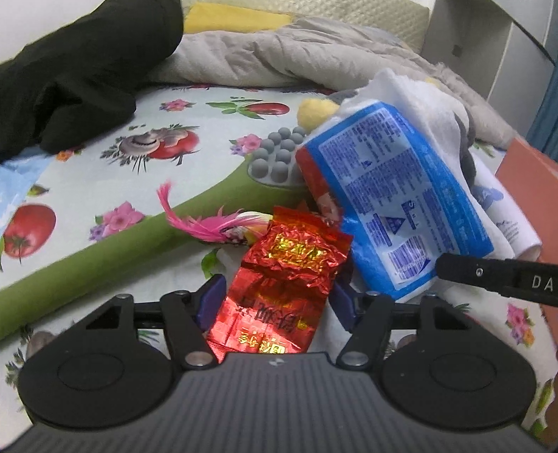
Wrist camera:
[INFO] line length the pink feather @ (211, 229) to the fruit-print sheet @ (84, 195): 16.3 cm
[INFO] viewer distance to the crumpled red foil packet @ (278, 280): 14.4 cm
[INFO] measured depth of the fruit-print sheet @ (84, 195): 21.4 cm
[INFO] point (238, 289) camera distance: 14.4 cm
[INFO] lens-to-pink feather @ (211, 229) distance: 16.9 cm
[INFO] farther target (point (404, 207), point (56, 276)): Point (404, 207)
